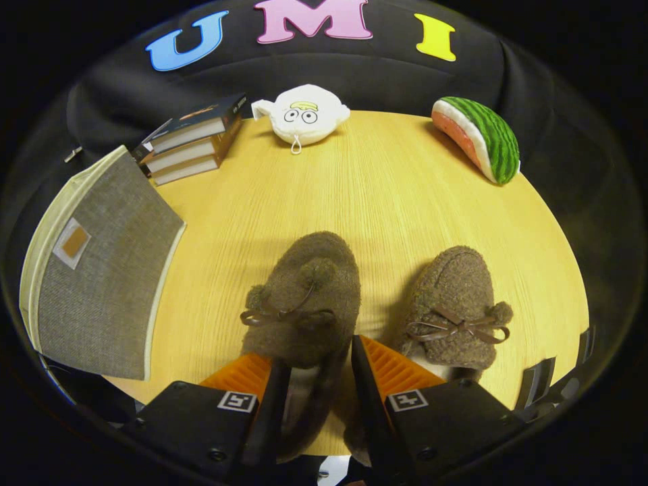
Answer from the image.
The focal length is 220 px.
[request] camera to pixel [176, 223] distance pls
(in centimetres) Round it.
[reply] 27 centimetres.
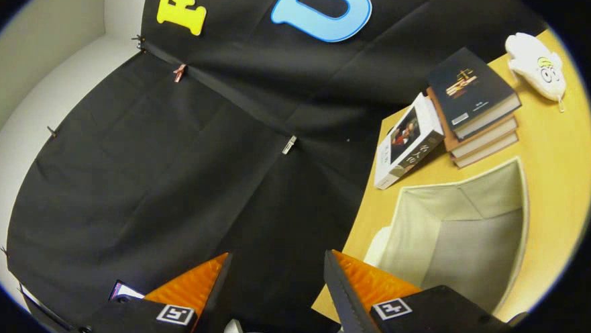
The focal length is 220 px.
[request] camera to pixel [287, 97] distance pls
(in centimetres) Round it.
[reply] 97 centimetres.
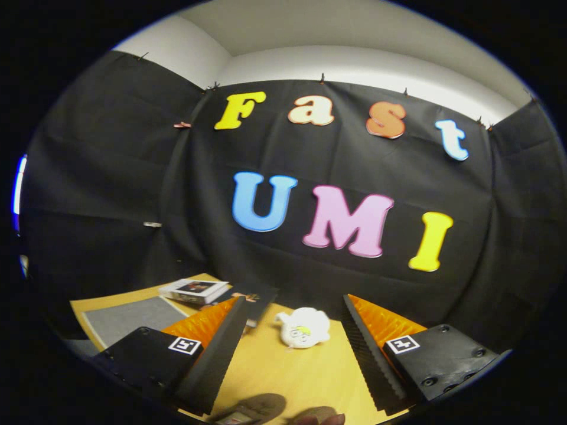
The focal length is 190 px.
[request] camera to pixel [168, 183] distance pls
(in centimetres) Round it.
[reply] 110 centimetres.
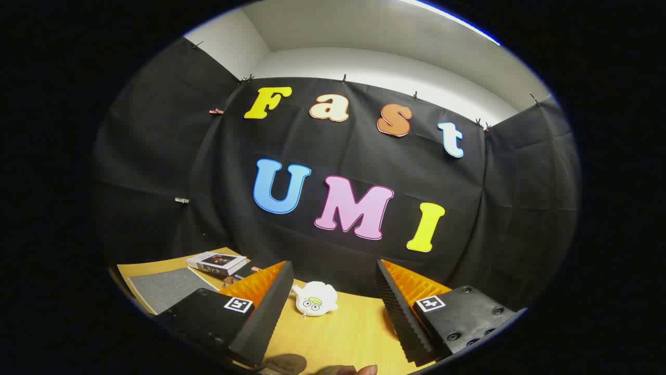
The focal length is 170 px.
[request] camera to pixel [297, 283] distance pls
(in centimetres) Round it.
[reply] 72 centimetres.
